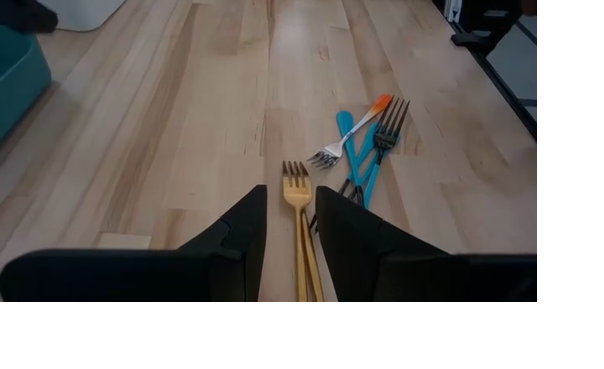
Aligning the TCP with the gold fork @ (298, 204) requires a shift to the right.
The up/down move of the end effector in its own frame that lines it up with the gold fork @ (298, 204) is 7.1 cm down.
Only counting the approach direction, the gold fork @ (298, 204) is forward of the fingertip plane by 11.8 cm.
